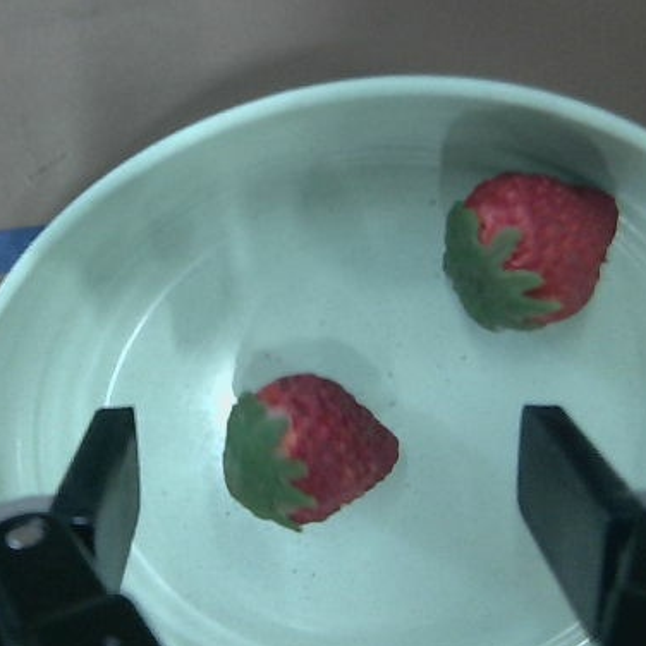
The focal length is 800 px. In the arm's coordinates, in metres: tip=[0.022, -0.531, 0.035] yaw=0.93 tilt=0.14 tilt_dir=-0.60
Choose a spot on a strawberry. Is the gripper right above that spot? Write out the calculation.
Strawberry: at (304, 450)
Going straight down, the gripper lands at: (325, 395)
Gap right in the picture ~ -0.005 m
Gap up in the picture ~ -0.008 m
Picture right, in the arm's axes = (cos(yaw), sin(yaw)) = (cos(0.93), sin(0.93)) = (0.598, 0.802)
Picture up, in the arm's axes = (-sin(yaw), cos(yaw)) = (-0.802, 0.598)
Move = gap right * picture right + gap up * picture up = -0.005 * (0.598, 0.802) + (-0.008) * (-0.802, 0.598) = (0.003, -0.009) m
New position = tip + move = (0.022, -0.531) + (0.003, -0.009) = (0.025, -0.540) m
Length of the move = sqrt(0.003**2 + (-0.009)**2) = 0.009 m
Lined up (within 0.02 m)? 0.009 < 0.02, so yes
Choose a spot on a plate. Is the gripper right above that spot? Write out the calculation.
Plate: at (263, 244)
Going straight down, the gripper lands at: (325, 395)
Gap right in the picture ~ -0.013 m
Gap up in the picture ~ 0.030 m
Picture right, in the arm's axes = (cos(yaw), sin(yaw)) = (cos(0.93), sin(0.93)) = (0.598, 0.802)
Picture up, in the arm's axes = (-sin(yaw), cos(yaw)) = (-0.802, 0.598)
Move = gap right * picture right + gap up * picture up = -0.013 * (0.598, 0.802) + 0.030 * (-0.802, 0.598) = (-0.032, 0.008) m
New position = tip + move = (0.022, -0.531) + (-0.032, 0.008) = (-0.010, -0.523) m
Length of the move = sqrt((-0.032)**2 + 0.008**2) = 0.033 m
Lined up (within 0.02 m)? 0.033 >= 0.02, so no
